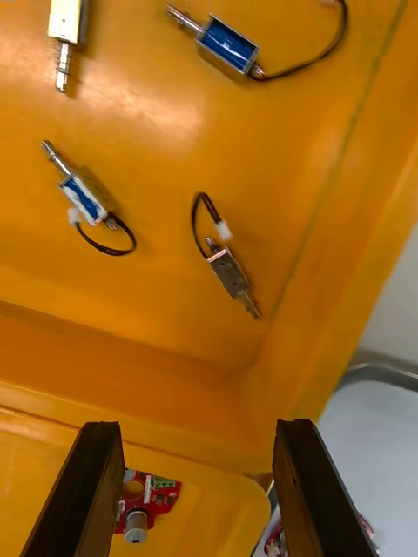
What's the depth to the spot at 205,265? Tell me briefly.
It's about 21.7 centimetres away.
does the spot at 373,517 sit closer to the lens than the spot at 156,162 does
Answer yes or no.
No.
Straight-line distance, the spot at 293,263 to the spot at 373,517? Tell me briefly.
Close to 22.6 centimetres.
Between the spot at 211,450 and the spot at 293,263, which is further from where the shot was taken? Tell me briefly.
The spot at 293,263 is deeper.
